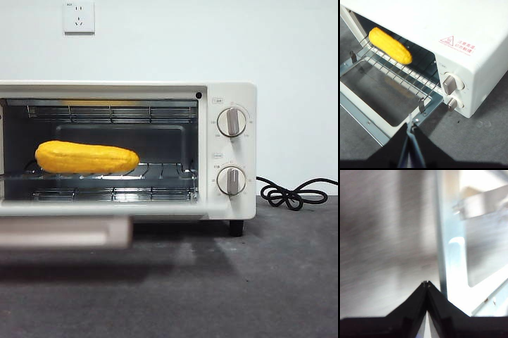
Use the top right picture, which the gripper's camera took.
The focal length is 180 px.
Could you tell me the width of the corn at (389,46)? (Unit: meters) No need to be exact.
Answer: 0.04 meters
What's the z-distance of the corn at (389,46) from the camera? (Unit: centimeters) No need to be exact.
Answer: 38 centimeters
